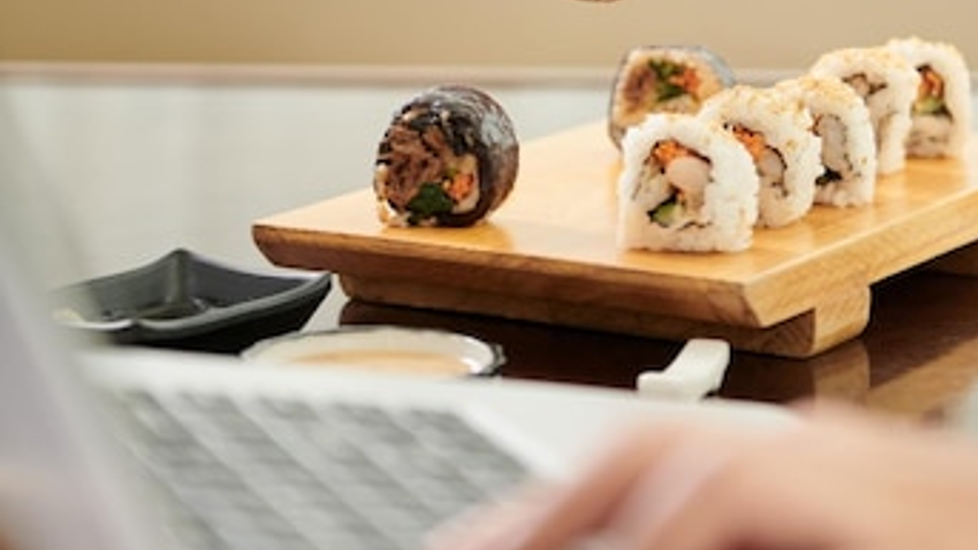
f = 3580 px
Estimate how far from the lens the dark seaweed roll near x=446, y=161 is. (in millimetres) About 1203 millimetres.
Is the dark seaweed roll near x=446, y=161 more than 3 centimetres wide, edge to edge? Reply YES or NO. YES
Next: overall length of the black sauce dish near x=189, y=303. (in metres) It's 0.087 metres long.
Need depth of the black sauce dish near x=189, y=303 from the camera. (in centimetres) I'd estimate 115.5 centimetres.
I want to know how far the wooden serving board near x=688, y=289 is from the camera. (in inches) Close to 44.4 inches.
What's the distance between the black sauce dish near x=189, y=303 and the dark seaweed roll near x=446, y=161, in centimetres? Around 10.4 centimetres.
